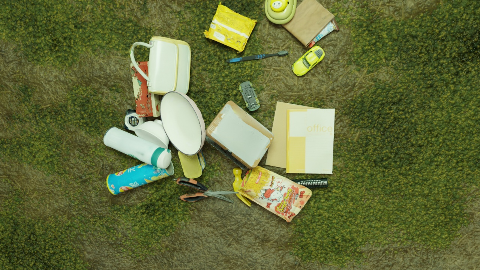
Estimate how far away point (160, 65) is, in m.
0.95
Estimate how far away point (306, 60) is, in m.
1.00
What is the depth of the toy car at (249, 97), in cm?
105.0
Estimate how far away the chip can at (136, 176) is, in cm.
112.6
